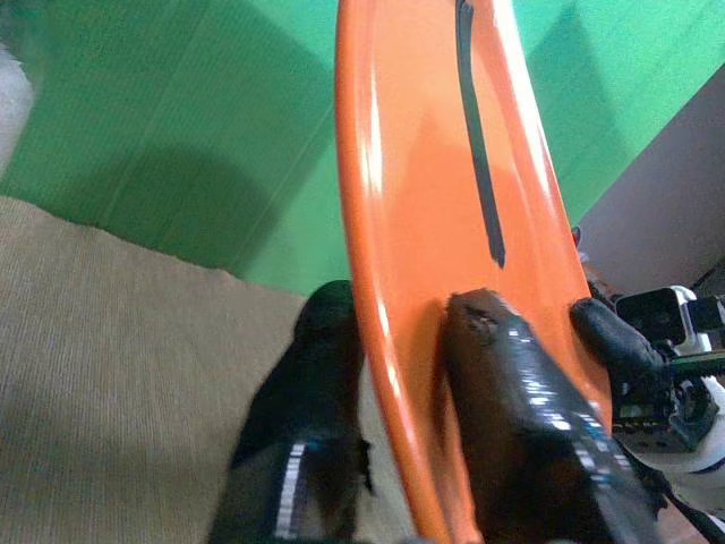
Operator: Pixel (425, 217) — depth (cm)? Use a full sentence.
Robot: Looking through the camera, pixel (425, 217) is about 11.1 centimetres away.
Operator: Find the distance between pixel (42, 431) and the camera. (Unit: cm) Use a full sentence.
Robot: The z-distance from the camera to pixel (42, 431) is 20.1 centimetres.
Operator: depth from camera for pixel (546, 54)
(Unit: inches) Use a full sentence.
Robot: In camera coordinates, pixel (546, 54) has a depth of 16.6 inches.
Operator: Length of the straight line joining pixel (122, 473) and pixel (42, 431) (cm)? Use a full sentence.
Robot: Pixel (122, 473) and pixel (42, 431) sit about 3.9 centimetres from each other.
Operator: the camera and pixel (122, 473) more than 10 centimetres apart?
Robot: Yes
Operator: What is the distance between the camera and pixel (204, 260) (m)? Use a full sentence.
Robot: The range from the camera to pixel (204, 260) is 0.396 metres.
